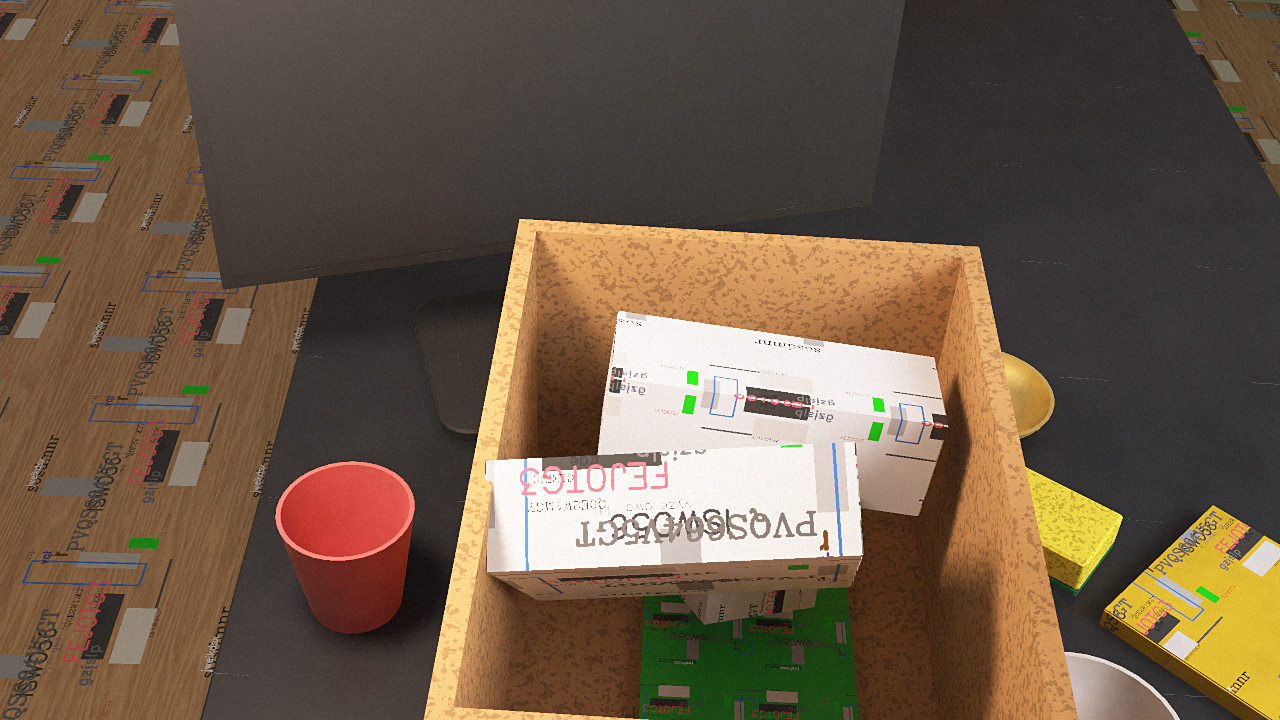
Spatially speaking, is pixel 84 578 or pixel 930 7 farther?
pixel 84 578

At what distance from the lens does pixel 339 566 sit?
0.934 meters

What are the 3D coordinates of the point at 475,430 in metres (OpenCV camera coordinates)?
(-0.124, 0.053, 1.134)

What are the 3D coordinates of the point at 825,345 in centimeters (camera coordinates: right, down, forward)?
(11.7, -0.9, 94.5)

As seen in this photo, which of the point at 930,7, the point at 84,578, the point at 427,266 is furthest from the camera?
the point at 84,578

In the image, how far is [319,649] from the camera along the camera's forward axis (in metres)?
0.983

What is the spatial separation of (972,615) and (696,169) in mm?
418

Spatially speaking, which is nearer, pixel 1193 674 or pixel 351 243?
pixel 1193 674

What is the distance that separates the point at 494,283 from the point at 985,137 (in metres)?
0.539

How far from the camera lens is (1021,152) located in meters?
1.484

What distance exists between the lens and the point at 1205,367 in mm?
1241

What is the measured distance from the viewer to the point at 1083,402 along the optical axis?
1.201 metres

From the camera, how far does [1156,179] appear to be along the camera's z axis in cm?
145.6

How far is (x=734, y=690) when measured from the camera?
95.2 cm

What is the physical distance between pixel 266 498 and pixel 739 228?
506mm

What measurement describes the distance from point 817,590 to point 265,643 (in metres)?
0.368

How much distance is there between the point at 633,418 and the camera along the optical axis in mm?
901
